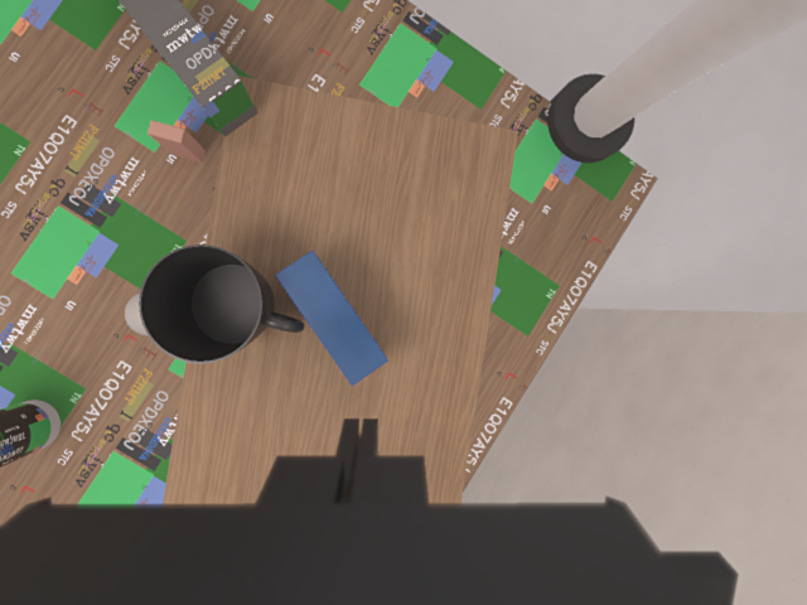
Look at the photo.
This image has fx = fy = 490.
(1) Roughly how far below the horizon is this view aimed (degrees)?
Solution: Approx. 84 degrees.
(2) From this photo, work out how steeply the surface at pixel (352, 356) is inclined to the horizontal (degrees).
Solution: Approx. 0 degrees.
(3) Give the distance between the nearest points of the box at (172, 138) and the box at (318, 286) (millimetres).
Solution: Approx. 144mm.
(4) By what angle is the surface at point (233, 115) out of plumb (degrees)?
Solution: Approx. 0 degrees.
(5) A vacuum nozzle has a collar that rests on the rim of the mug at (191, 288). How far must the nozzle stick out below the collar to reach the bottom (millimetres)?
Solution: Approx. 101mm.
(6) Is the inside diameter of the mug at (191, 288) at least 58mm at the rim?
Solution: Yes.
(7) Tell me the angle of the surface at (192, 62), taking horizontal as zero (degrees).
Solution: Approx. 0 degrees.
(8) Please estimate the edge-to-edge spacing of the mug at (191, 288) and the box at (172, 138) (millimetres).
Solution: Approx. 100mm.
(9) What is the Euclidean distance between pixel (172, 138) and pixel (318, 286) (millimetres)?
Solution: Approx. 185mm.
